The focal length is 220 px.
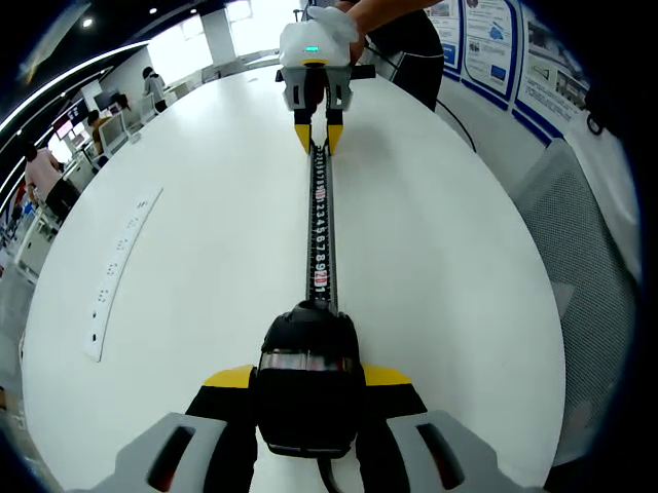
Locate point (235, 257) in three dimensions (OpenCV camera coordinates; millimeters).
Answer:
(-80, -3, 211)

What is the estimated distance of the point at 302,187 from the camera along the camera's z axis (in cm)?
25.7

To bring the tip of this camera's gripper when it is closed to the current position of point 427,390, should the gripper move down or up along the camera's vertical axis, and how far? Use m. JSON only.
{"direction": "down", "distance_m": 0.043}

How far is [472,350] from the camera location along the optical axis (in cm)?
14.1

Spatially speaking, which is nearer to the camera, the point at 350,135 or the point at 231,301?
the point at 231,301

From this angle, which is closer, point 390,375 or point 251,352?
point 390,375

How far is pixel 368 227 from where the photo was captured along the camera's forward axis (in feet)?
0.71

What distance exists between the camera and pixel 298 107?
23.3 cm

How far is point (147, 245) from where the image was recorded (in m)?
0.24

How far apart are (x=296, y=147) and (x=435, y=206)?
0.23 meters

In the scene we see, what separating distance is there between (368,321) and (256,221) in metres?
0.16

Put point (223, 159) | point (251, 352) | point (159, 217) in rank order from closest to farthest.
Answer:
1. point (251, 352)
2. point (159, 217)
3. point (223, 159)

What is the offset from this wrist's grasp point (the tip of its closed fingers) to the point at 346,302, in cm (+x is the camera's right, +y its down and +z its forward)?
(2.3, -2.4, 6.2)

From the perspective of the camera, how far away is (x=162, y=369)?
0.499ft

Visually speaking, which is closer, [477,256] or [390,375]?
[390,375]

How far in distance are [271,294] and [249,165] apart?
216 mm

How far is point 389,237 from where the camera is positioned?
0.681 ft

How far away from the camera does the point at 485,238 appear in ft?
0.65

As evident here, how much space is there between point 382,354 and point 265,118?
0.50m

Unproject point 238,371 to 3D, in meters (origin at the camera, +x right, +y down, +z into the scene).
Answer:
(-0.037, 0.053, 0.089)

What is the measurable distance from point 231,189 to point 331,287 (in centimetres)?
19.9

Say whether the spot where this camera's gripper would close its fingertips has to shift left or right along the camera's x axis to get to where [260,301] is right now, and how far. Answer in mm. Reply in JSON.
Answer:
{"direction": "left", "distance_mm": 51}

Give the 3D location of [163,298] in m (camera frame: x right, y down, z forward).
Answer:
(-0.163, 0.041, 0.192)

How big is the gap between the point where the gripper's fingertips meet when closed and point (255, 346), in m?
0.07

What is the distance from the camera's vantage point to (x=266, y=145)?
33.0 centimetres

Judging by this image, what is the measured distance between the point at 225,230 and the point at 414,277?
0.670 ft

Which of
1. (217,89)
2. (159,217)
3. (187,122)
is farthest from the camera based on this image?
(217,89)
